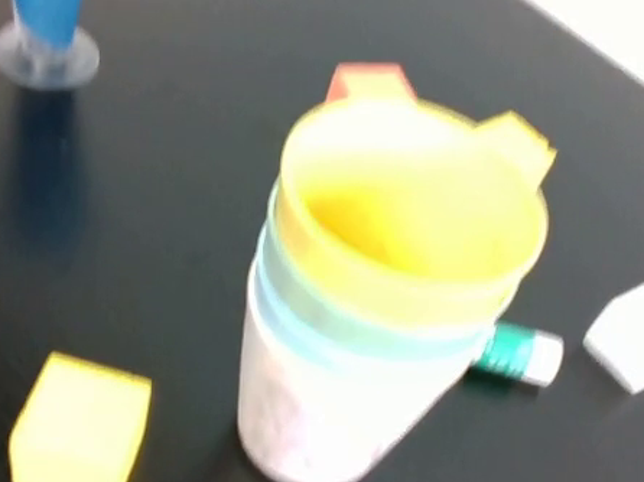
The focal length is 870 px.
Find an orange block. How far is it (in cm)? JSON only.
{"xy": [377, 80], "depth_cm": 44.6}
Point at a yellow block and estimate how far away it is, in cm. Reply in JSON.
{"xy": [75, 439], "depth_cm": 27.4}
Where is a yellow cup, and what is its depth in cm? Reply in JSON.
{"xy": [409, 222], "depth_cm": 29.9}
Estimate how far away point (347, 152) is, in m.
0.278
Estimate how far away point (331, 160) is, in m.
0.276
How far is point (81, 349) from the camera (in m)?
0.333
